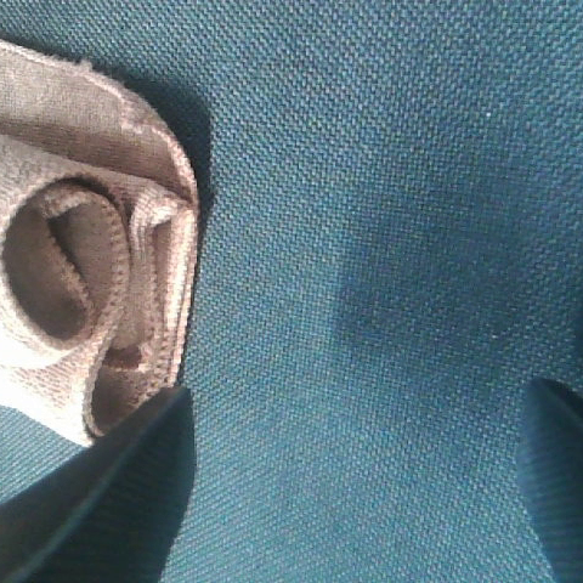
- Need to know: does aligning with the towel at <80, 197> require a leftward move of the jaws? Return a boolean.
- True
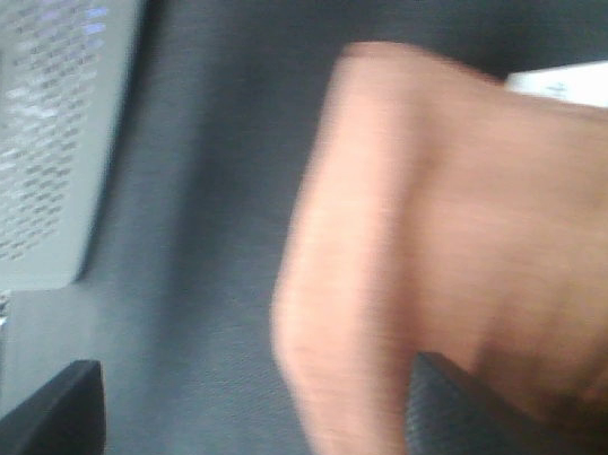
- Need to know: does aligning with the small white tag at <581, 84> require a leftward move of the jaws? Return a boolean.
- False
